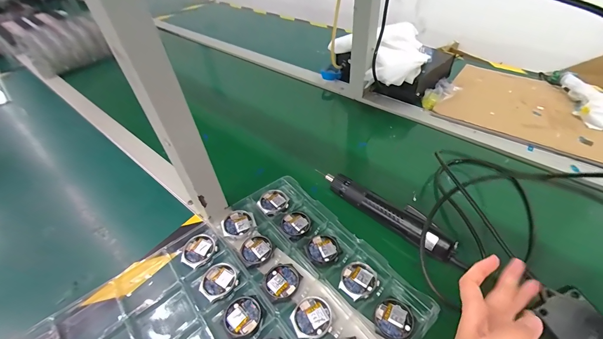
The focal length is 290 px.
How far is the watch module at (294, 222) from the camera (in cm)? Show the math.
Edges: (280, 224), (310, 224)
Physical size: about 4.7 cm
Size in pixels = 310 - 280 = 30 px
Depth = focal length * physical size / size in pixels = 290 * 4.7 / 30 = 45.4 cm
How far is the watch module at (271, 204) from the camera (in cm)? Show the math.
Edges: (283, 192), (263, 212)
Physical size: about 4.7 cm
Size in pixels = sqrt((283 - 263)^2 + (212 - 192)^2) = 28 px
Depth = focal length * physical size / size in pixels = 290 * 4.7 / 28 = 48.7 cm
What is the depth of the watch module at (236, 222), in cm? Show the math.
Edges: (221, 224), (255, 224)
Physical size: about 5.3 cm
Size in pixels = 255 - 221 = 34 px
Depth = focal length * physical size / size in pixels = 290 * 5.3 / 34 = 45.2 cm
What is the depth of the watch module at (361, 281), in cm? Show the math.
Edges: (344, 267), (371, 293)
Physical size: about 4.9 cm
Size in pixels = sqrt((371 - 344)^2 + (293 - 267)^2) = 37 px
Depth = focal length * physical size / size in pixels = 290 * 4.9 / 37 = 38.4 cm
